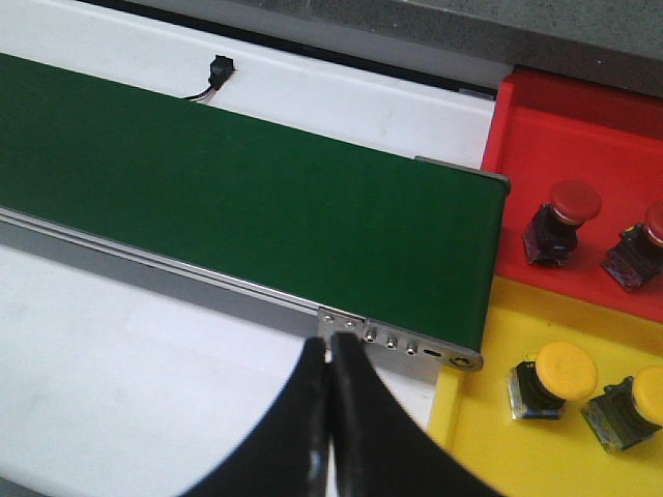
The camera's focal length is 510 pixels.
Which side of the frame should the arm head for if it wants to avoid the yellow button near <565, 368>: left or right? left
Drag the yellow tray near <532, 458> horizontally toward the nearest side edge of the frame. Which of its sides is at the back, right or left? left
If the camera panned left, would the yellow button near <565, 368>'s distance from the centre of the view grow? yes
